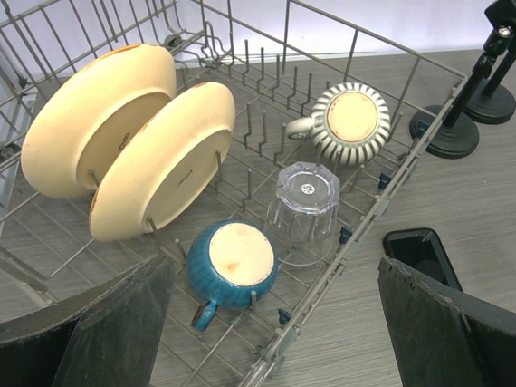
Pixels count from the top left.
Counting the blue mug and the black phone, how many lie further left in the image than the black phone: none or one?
One.
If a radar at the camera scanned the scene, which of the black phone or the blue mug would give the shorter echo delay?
The blue mug.
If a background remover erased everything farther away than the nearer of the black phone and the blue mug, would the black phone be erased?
Yes.
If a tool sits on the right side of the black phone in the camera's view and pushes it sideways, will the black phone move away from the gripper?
No.
